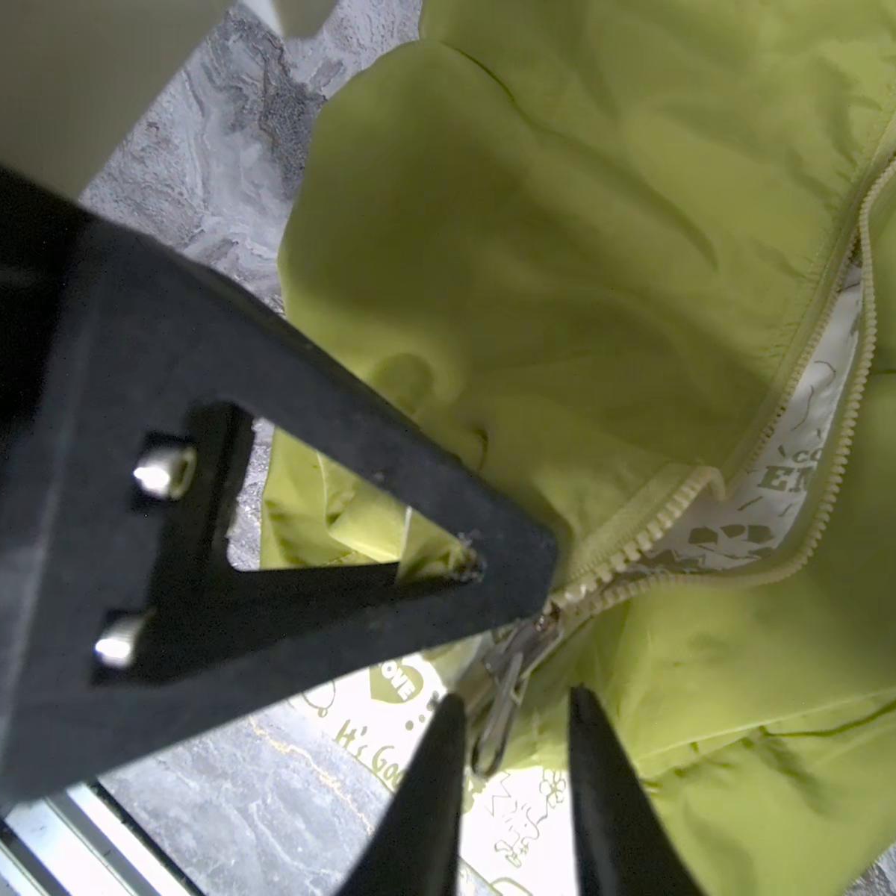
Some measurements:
[request] Tool frame: the pale zipper @ (536, 636)'s up/down offset from the tool axis (millimetres)? Reply in plain English.
[reply] That's 8 millimetres up, gripper frame.
[request] need to line up on the thin lime-green hooded jacket, how much each way
I need it in millimetres. Reply in plain English.
[reply] Needs 47 millimetres to the right and 77 millimetres up to point at the thin lime-green hooded jacket.
[request] Along the approach direction, how far is the thin lime-green hooded jacket past the fingertips (millimetres)? Reply in plain English.
[reply] It's 198 millimetres.
[request] For the pale zipper @ (536, 636), what's the left/right correction for the gripper (millimetres)? Reply in plain English.
[reply] 5 millimetres to the right, more or less.
[request] With 25 millimetres more along my pointing direction, would I still be short of the pale zipper @ (536, 636)?
[reply] No
